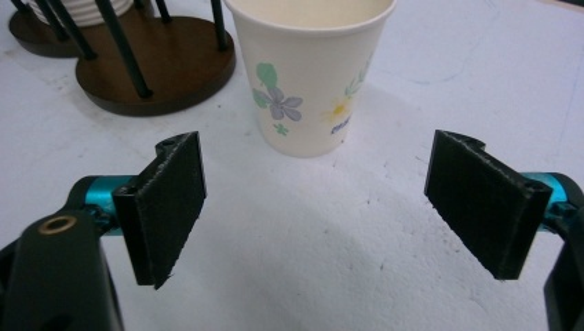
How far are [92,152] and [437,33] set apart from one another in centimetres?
27.0

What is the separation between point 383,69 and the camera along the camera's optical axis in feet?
0.719

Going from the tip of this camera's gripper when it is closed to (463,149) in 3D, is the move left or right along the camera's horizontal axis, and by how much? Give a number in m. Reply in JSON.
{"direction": "right", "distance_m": 0.041}

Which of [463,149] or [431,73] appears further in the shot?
[431,73]

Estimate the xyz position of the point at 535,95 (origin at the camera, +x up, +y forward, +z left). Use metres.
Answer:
(0.047, 0.203, -0.166)

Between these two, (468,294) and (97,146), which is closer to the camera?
(468,294)

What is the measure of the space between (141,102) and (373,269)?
0.517ft

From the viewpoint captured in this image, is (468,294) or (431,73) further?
(431,73)

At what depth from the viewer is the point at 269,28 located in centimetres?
10.4

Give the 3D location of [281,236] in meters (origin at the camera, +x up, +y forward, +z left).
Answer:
(-0.033, 0.140, 0.005)

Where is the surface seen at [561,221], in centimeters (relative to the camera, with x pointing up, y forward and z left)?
(-1.3, 6.9, -6.3)

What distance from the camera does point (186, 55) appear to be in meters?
0.207

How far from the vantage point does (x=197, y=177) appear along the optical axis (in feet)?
0.319

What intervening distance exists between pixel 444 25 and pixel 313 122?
19.7 centimetres

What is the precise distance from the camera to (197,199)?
0.096 metres

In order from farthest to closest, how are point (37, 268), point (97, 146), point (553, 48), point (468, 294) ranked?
point (553, 48), point (97, 146), point (468, 294), point (37, 268)

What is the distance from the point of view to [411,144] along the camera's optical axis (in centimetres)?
17.5

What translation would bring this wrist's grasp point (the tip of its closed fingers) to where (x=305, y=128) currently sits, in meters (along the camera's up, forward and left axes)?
(0.024, 0.035, 0.002)

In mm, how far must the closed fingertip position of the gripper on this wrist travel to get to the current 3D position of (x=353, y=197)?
47

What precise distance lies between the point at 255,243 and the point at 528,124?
182 mm

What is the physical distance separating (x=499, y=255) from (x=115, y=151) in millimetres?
183

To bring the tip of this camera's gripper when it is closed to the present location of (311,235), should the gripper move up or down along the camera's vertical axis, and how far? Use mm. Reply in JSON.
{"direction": "down", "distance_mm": 26}

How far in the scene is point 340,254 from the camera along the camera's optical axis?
13.5 cm

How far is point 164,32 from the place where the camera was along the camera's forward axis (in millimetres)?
227

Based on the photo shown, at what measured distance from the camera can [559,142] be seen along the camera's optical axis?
177mm

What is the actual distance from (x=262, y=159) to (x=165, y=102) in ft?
0.230

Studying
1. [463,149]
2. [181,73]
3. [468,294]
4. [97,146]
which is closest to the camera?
[463,149]
